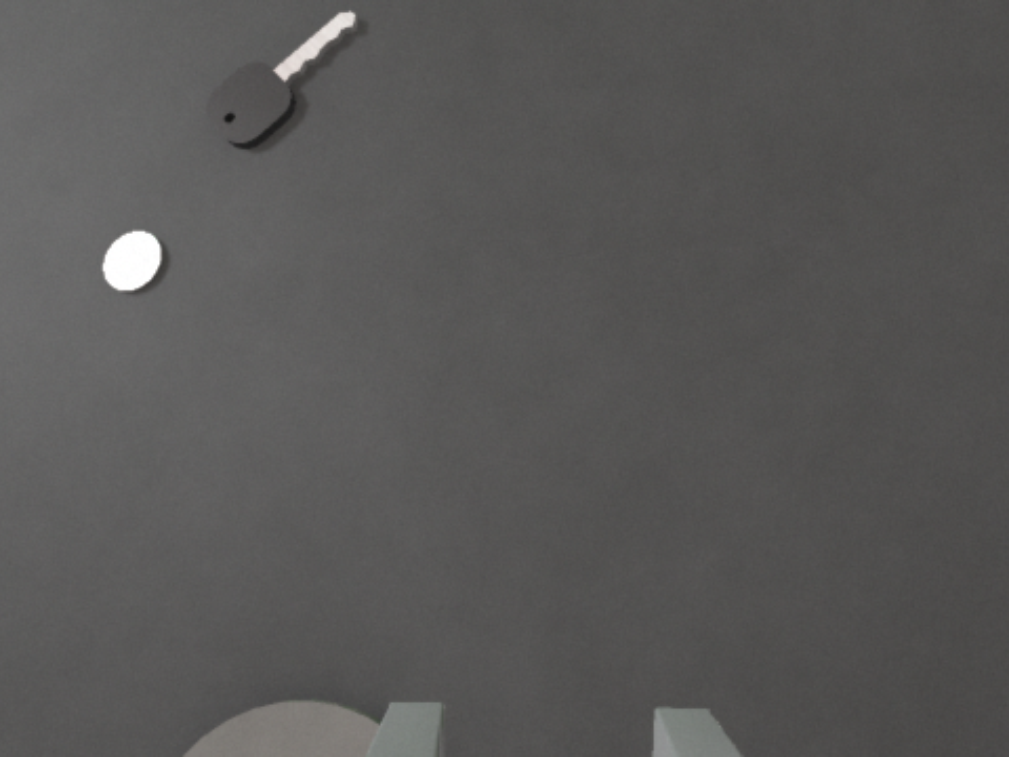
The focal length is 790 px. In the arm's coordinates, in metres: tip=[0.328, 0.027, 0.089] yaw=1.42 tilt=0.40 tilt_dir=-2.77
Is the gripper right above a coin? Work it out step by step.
Coin: pixel (133, 261)
Spot straight below the gripper: (587, 696)
Gap right in the image: about -0.146 m
Gap up in the image: about 0.127 m
Image right, in the arm's axes = (cos(yaw), sin(yaw)) = (cos(1.42), sin(1.42)) = (0.150, 0.989)
Image up, in the arm's axes = (-sin(yaw), cos(yaw)) = (-0.989, 0.150)
Move = gap right * image right + gap up * image up = -0.146 * (0.150, 0.989) + 0.127 * (-0.989, 0.150) = (-0.148, -0.125) m
New position = tip + move = (0.328, 0.027) + (-0.148, -0.125) = (0.180, -0.098) m
Length of the move = sqrt((-0.148)^2 + (-0.125)^2) = 0.194 m
Lined up (within 0.02 m)? 0.194 >= 0.02, so no
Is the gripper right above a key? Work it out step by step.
Key: pixel (268, 89)
Spot straight below the gripper: (587, 696)
Gap right in the image: about -0.103 m
Gap up in the image: about 0.186 m
Image right, in the arm's axes = (cos(yaw), sin(yaw)) = (cos(1.42), sin(1.42)) = (0.150, 0.989)
Image up, in the arm's axes = (-sin(yaw), cos(yaw)) = (-0.989, 0.150)
Move = gap right * image right + gap up * image up = -0.103 * (0.150, 0.989) + 0.186 * (-0.989, 0.150) = (-0.199, -0.074) m
New position = tip + move = (0.328, 0.027) + (-0.199, -0.074) = (0.129, -0.047) m
Length of the move = sqrt((-0.199)^2 + (-0.074)^2) = 0.212 m
Lined up (within 0.02 m)? 0.212 >= 0.02, so no
